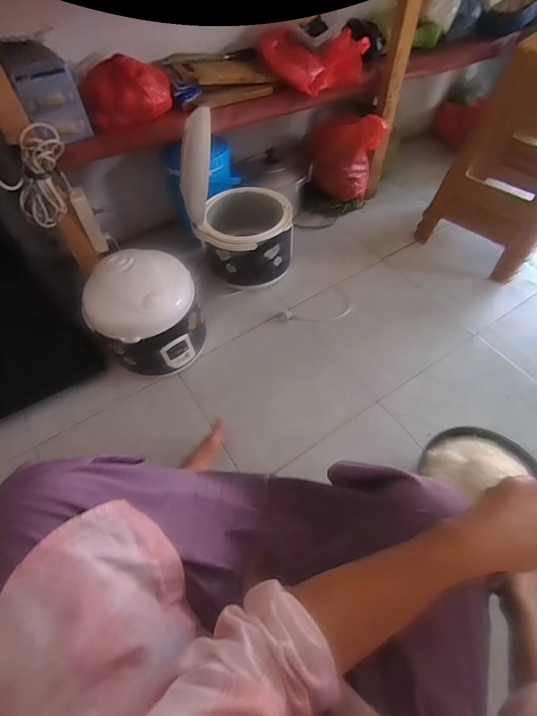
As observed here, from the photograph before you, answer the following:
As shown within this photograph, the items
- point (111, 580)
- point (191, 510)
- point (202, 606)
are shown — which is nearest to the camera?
point (111, 580)

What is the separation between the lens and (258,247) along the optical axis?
100.2 cm

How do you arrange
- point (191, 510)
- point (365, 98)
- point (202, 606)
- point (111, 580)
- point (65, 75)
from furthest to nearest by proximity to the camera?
1. point (365, 98)
2. point (65, 75)
3. point (191, 510)
4. point (202, 606)
5. point (111, 580)

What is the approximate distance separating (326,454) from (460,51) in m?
1.529

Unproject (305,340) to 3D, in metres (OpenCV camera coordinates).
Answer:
(0.111, -0.051, 1.034)

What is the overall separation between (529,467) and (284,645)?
1.990ft

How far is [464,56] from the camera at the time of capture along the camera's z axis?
1.292 meters

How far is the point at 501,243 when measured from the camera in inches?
41.87

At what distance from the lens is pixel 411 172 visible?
1814mm

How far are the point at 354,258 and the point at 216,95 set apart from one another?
675 mm

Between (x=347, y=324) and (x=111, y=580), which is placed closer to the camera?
(x=111, y=580)

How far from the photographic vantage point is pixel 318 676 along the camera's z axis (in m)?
0.259

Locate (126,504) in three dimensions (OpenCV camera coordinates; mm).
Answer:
(-185, 191, 456)

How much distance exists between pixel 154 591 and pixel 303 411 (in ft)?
1.858

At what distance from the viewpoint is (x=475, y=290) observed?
1159 millimetres

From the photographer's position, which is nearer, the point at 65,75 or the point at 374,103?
the point at 65,75

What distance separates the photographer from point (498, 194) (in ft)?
3.303

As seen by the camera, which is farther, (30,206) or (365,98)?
(365,98)

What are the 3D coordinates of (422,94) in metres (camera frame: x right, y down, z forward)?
(0.660, -1.126, 1.495)

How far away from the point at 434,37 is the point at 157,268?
1.278 meters

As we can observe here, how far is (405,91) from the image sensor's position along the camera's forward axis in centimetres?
148.8

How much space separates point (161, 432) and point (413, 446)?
2.077ft

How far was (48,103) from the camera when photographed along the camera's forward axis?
0.815 m
